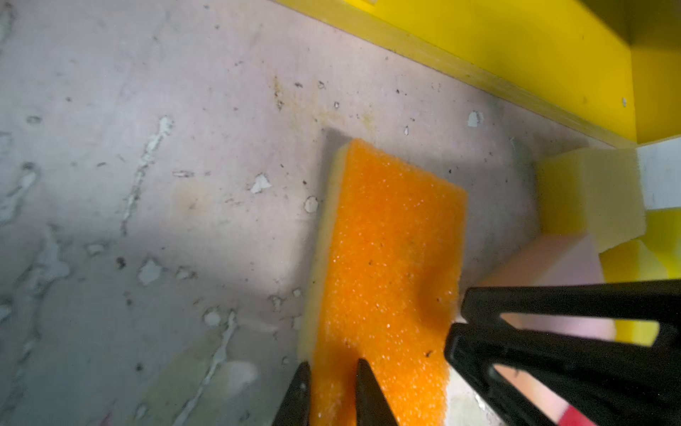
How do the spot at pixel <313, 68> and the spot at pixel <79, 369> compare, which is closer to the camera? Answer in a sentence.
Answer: The spot at pixel <79, 369> is closest.
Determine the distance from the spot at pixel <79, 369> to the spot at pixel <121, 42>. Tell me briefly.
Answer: Looks like 10.2 centimeters.
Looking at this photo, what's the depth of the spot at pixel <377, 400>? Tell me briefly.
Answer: Somewhere near 7.1 centimeters.
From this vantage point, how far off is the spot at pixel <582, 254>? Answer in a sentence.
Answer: I'd estimate 15.2 centimeters.
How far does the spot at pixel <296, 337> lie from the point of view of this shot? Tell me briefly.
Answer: 10.3 centimeters from the camera.
